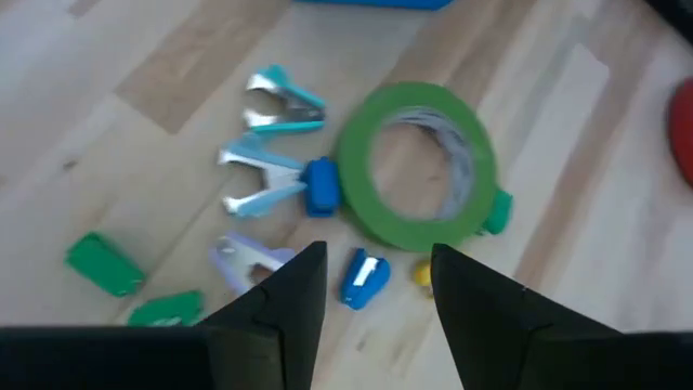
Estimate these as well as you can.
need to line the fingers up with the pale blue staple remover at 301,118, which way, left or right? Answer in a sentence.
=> Aligning the TCP with the pale blue staple remover at 301,118 requires a shift to the left.
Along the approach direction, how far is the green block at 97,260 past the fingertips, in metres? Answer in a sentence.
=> The remaining forward travel before the fingers are even with the green block at 97,260 is 0.067 metres.
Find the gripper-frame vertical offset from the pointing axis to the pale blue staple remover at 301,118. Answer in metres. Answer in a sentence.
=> The up/down move of the end effector in its own frame that lines it up with the pale blue staple remover at 301,118 is 0.022 metres up.
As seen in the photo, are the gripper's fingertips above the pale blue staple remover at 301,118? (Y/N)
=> N.
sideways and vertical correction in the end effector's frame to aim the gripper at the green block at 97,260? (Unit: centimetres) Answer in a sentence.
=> To center the green block at 97,260 on the tool axis, the gripper moves 14.4 centimetres to the left and 4.1 centimetres down.
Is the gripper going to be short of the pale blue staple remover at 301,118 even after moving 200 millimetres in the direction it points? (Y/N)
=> N.
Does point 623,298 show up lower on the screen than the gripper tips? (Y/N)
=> Y.
